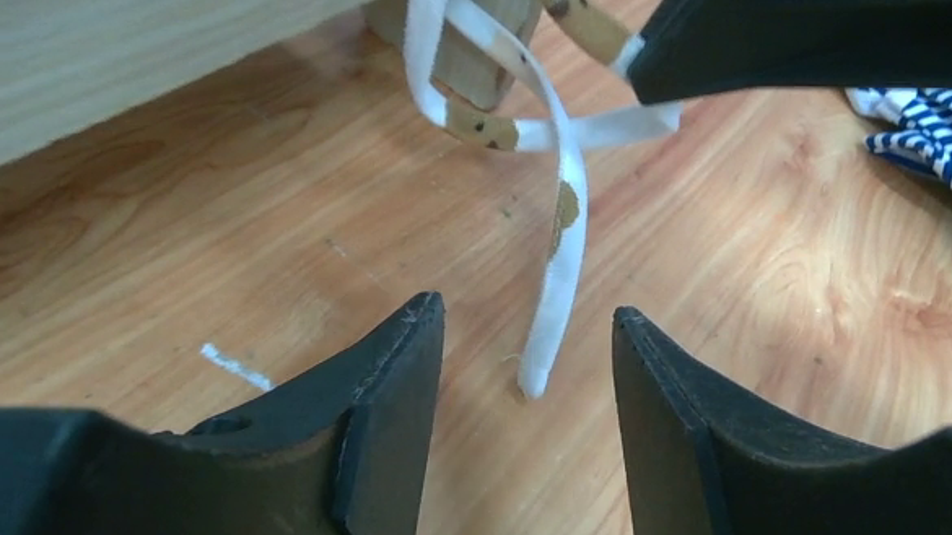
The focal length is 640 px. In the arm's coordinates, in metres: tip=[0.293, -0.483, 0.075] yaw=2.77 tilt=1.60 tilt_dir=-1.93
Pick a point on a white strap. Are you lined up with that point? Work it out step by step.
White strap: at (435, 2)
Where the gripper would land if lowered vertically: (470, 417)
Error right in the picture ≈ -0.038 m
Error up in the picture ≈ 0.074 m
Picture right, in the arm's axes = (cos(yaw), sin(yaw)) = (cos(2.77), sin(2.77)) = (-0.932, 0.363)
Picture up, in the arm's axes = (-sin(yaw), cos(yaw)) = (-0.363, -0.932)
Move = error right × picture right + error up × picture up = -0.038 × (-0.932, 0.363) + 0.074 × (-0.363, -0.932) = (0.009, -0.083) m
New position = tip + move = (0.293, -0.483) + (0.009, -0.083) = (0.302, -0.566) m
Distance to move = √(0.009² + (-0.083)²) = 0.083 m
Lined up (within 0.02 m)? 0.083 ≥ 0.02, so no
